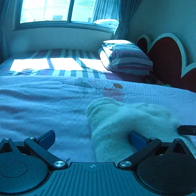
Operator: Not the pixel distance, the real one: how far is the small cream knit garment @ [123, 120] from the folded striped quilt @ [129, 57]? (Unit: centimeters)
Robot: Looks like 107.6 centimetres.
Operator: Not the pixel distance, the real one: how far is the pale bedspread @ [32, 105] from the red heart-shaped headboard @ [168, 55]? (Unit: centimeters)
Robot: Looks like 137.8 centimetres.
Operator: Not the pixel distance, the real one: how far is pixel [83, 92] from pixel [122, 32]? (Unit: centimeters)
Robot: Looks like 164.9 centimetres.
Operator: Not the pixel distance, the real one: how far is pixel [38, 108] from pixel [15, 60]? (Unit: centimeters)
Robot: Looks like 135.5 centimetres.
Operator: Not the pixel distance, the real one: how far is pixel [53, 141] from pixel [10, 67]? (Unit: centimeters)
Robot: Looks like 121.9 centimetres.
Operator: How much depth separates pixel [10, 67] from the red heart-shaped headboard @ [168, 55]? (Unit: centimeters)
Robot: The gap is 16.4 centimetres.
